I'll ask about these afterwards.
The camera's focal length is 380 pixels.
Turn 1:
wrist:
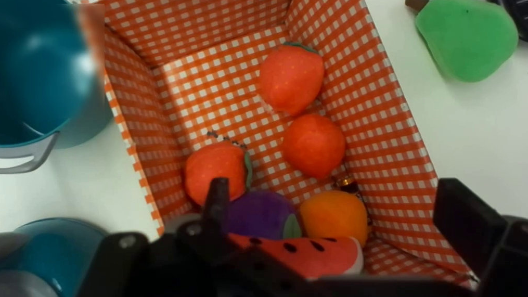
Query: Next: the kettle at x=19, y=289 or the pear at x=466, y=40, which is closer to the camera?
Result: The kettle.
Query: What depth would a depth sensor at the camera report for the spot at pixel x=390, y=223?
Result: 0.304 meters.
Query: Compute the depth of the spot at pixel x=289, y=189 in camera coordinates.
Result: 0.329 meters.
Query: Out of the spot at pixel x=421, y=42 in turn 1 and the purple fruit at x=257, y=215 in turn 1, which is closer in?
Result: The purple fruit at x=257, y=215 in turn 1.
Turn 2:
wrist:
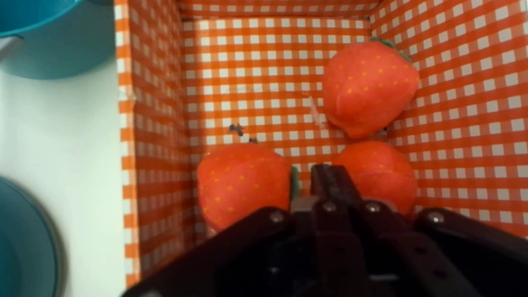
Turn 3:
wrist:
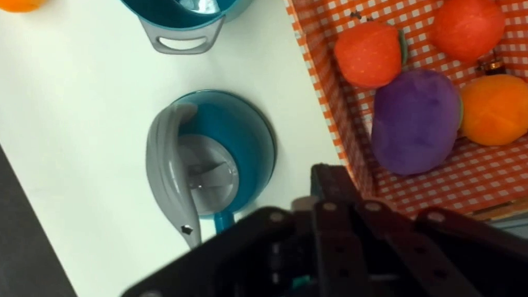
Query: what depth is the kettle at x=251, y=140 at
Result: 0.332 meters.
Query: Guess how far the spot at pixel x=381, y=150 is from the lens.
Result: 0.314 meters.
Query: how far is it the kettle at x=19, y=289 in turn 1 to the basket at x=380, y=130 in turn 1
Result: 0.265 meters.
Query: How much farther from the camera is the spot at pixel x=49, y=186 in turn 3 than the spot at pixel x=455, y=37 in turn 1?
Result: 0.108 meters.
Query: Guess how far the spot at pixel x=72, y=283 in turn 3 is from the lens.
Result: 0.464 meters.
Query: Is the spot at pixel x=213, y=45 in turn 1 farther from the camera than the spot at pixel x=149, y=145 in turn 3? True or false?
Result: True.
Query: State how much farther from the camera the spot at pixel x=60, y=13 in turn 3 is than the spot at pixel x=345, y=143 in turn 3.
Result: 0.079 meters.
